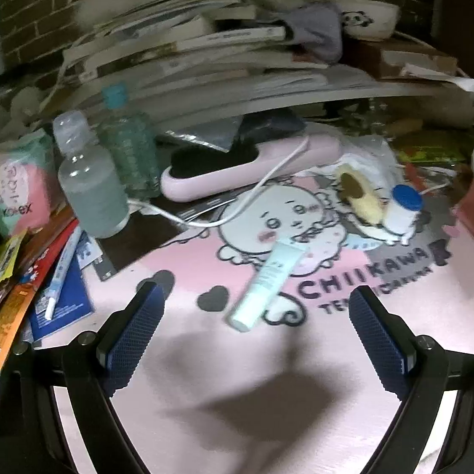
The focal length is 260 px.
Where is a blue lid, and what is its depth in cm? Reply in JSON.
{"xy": [406, 196], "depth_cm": 19.0}
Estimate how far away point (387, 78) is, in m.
0.272
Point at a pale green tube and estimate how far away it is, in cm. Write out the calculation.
Position in the image: (264, 287)
Endpoints: (255, 276), (279, 291)
Span in the image = √((279 - 255)² + (291 - 276)²) = 28 px
True span ≈ 1.8 cm
Distance from the camera = focal length · true span / span in the image = 260 · 1.8 / 28 = 16.7 cm
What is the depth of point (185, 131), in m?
0.227
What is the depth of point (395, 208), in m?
0.193
